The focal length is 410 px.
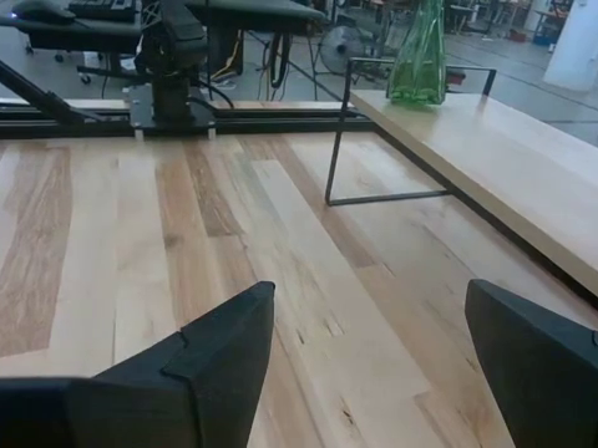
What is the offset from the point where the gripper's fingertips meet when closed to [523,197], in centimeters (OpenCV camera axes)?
(13.3, -3.7, 15.4)

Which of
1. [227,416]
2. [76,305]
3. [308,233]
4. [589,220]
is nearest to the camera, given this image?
[227,416]

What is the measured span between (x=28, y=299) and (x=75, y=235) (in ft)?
0.296

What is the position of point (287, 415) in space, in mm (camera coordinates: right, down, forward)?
(-8, 131, 278)

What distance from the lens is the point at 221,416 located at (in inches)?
2.78

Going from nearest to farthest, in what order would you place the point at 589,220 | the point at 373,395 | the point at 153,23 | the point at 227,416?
1. the point at 227,416
2. the point at 589,220
3. the point at 373,395
4. the point at 153,23

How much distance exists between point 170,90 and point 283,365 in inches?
18.89

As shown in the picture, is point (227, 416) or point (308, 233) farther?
point (308, 233)

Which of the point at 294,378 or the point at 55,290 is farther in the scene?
the point at 55,290

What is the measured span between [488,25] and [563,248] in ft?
17.164

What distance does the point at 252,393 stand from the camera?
0.087m

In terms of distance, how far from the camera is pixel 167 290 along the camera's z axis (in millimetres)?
369

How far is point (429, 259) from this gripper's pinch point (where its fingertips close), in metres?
0.360

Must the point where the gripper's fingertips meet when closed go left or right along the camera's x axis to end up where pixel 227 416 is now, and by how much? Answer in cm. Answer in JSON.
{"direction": "left", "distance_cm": 3.3}

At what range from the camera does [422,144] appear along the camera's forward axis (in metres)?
0.329

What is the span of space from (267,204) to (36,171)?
28.9cm

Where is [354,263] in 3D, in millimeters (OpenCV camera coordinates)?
(60, 42, 427)

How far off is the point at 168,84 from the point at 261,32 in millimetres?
632

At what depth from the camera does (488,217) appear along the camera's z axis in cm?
53.4

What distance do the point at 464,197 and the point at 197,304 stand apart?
1.340 ft

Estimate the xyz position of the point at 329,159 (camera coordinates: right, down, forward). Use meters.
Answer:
(0.050, -0.102, 0.646)

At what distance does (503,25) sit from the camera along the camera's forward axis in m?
4.401

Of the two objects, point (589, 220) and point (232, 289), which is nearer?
point (589, 220)

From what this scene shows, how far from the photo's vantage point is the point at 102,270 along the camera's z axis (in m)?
0.384

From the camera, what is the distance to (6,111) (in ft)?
2.038

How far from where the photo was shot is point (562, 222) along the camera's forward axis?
0.238 meters

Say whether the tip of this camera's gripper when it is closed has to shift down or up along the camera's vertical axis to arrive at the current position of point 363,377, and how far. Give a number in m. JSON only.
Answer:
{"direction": "down", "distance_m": 0.100}
